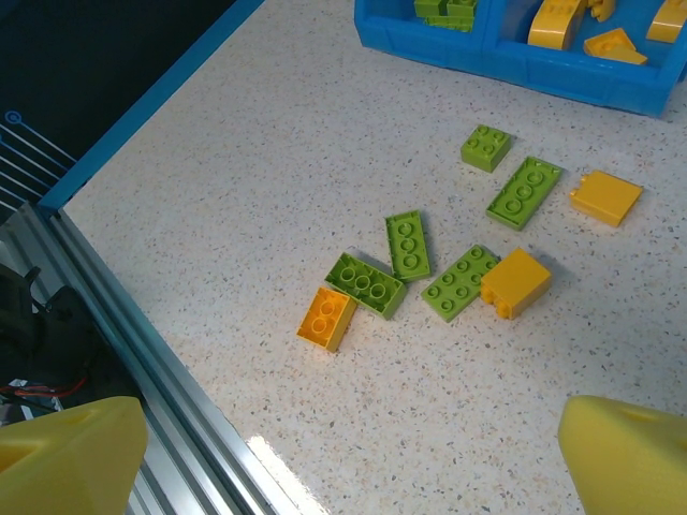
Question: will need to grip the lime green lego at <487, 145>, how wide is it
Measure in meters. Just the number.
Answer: 0.035

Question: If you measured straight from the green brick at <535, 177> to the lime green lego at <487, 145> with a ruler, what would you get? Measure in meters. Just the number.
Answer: 0.049

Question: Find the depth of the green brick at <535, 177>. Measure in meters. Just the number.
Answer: 0.359

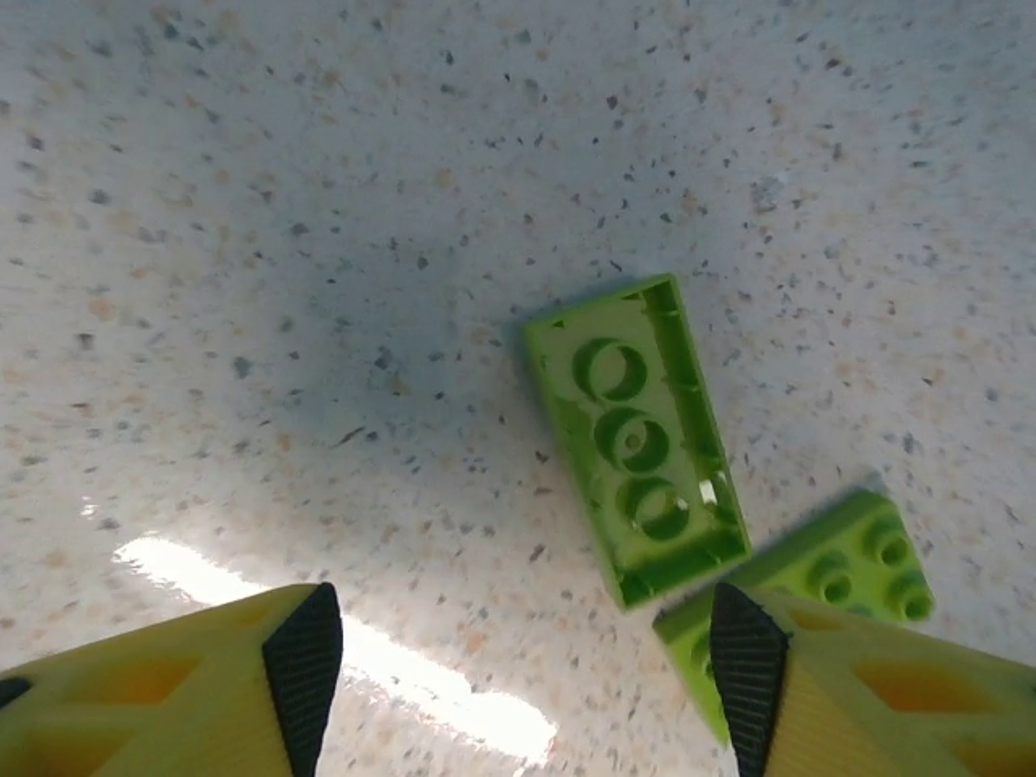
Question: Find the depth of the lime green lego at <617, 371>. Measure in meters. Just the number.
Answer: 0.128

